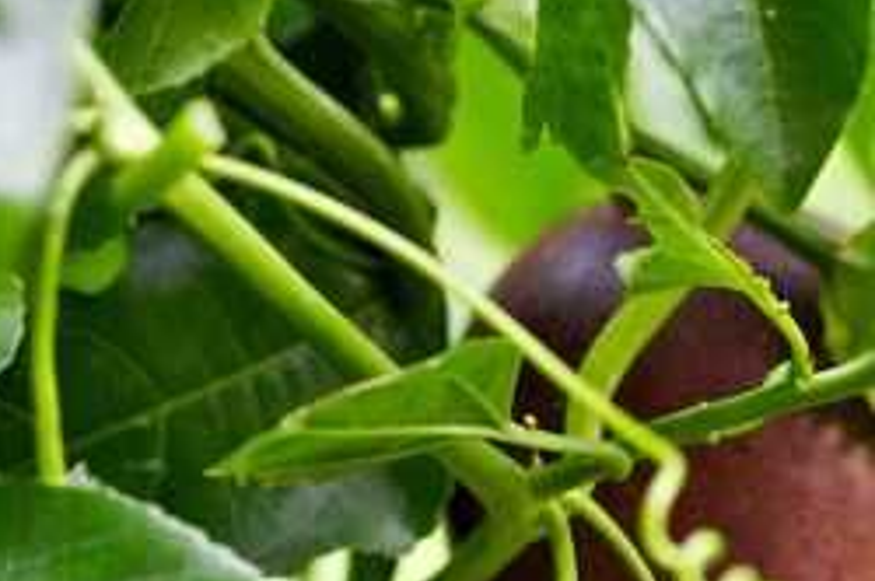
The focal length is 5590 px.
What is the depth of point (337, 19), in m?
0.578
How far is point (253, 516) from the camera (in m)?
0.564
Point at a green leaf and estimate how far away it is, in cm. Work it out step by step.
Location: (197, 411)
Endpoints: (19, 365), (439, 509)
Apparent span = √((439 - 19)² + (509 - 365)²) = 444 px
True span ≈ 4.5 cm
Depth = focal length × true span / apparent span = 5590 × 4.5 / 444 = 56.7 cm
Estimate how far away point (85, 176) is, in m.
0.483
